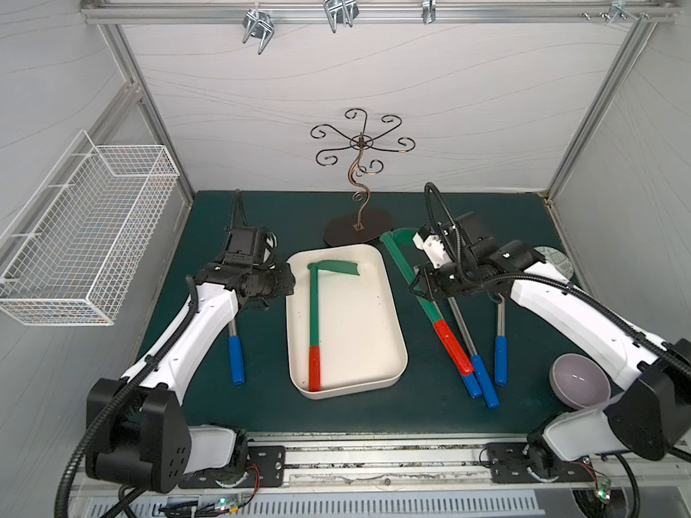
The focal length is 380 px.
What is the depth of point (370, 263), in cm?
104.9
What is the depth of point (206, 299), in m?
0.548
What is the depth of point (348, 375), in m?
0.867
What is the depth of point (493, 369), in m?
0.866
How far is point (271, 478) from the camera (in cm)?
73.9
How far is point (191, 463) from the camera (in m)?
0.469
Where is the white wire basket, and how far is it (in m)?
(107, 203), 0.777 m
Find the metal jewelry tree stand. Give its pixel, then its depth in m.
(360, 141), 0.909 m
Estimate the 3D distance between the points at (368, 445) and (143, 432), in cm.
50.7
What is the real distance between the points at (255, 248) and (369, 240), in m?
0.476
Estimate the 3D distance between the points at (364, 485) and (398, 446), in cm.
9.9
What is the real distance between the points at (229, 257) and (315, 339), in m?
0.350
